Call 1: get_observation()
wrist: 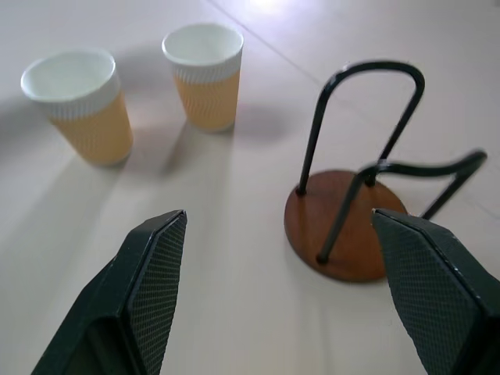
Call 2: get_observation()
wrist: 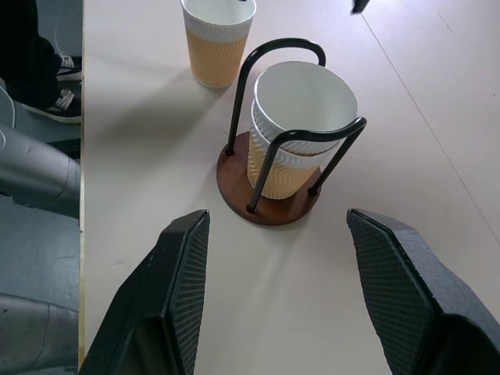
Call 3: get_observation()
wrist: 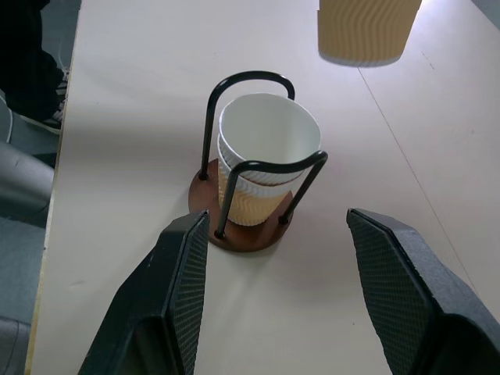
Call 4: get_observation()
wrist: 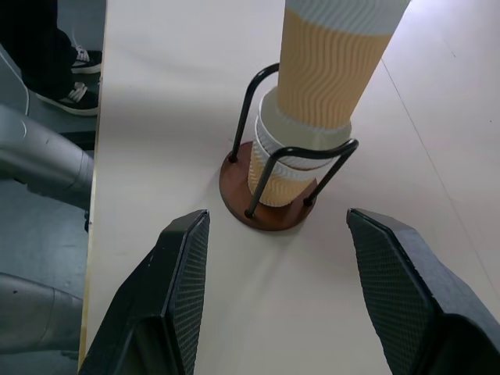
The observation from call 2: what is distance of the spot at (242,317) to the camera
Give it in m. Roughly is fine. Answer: around 0.25 m
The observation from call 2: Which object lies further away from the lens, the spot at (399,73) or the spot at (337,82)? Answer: the spot at (399,73)
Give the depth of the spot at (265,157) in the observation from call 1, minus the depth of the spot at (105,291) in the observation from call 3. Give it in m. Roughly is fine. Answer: 0.06 m
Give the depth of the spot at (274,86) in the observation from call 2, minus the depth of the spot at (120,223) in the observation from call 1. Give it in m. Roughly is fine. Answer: -0.04 m
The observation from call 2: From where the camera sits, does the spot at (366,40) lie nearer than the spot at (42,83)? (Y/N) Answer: Y
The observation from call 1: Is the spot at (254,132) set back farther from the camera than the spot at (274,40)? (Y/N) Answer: N
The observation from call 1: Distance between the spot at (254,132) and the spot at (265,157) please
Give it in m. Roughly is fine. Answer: around 0.04 m
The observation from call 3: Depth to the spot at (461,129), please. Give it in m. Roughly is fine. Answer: around 0.44 m
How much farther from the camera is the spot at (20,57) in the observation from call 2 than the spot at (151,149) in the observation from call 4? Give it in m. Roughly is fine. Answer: 0.58 m
